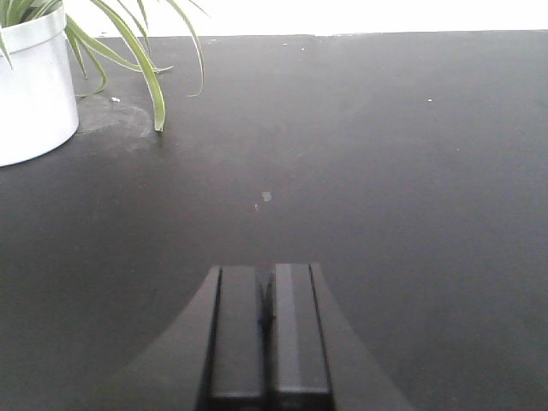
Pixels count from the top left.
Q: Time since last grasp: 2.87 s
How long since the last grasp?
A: It has been 2.87 s since the last grasp.
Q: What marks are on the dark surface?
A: Small pale specks
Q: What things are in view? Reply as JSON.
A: ["potted plant", "white pot", "dark tabletop", "gripper fingers"]
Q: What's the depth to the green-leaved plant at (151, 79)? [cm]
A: approx. 48.4 cm
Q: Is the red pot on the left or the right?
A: The pot is white, not red, and it's on the left.
